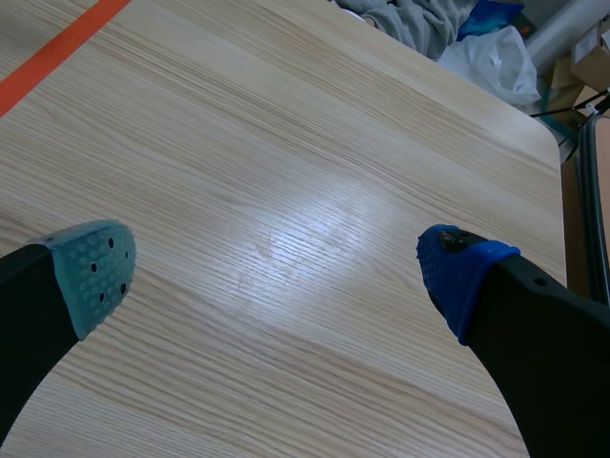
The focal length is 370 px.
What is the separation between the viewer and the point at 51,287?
8.3 cm

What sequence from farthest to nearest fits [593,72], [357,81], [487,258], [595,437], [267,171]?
[593,72] → [357,81] → [267,171] → [487,258] → [595,437]

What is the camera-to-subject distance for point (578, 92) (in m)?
1.713

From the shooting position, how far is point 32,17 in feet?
1.031

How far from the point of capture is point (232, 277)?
282 mm

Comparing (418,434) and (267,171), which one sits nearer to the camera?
(418,434)

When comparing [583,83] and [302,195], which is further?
[583,83]

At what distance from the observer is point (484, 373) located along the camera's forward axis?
0.323 m

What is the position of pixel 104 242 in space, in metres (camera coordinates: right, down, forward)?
(-0.054, 0.004, 0.098)

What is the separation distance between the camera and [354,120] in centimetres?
39.5

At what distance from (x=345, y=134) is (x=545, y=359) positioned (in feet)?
1.099

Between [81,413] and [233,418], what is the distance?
0.296 ft

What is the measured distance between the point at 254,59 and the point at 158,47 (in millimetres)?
93

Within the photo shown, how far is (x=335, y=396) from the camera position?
273 millimetres

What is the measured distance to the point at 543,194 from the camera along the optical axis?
1.488ft

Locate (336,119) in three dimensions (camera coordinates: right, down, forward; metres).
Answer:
(0.028, -0.112, 0.388)

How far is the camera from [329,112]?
15.29 inches

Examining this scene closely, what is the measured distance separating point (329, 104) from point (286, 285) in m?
0.205

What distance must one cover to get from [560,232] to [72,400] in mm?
498

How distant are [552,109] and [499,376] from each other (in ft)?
7.197

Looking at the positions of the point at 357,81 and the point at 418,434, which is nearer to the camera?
the point at 418,434

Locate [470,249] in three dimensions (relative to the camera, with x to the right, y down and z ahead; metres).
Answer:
(0.040, 0.006, 0.092)

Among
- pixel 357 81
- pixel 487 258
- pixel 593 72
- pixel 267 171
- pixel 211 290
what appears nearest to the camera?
pixel 487 258
